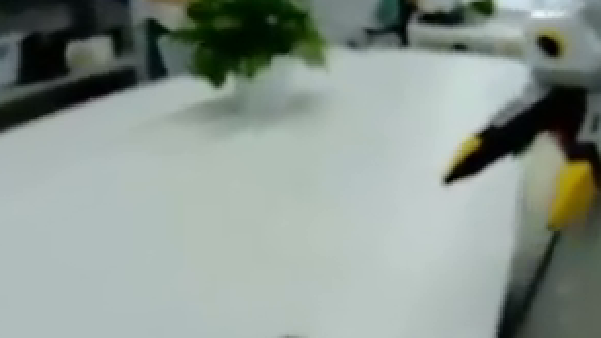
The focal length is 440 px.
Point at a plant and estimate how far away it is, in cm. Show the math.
Location: (253, 23)
Opposite edges: (184, 42), (311, 16)
Size in the image = √((311 - 184)² + (42 - 16)²) = 130 px
Real size ≈ 29.0 cm
Distance from the camera = focal length × real size / size in the image = 440 × 29.0 / 130 = 98.2 cm
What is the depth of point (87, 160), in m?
0.785
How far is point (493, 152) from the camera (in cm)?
32.1
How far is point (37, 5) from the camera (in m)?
2.395
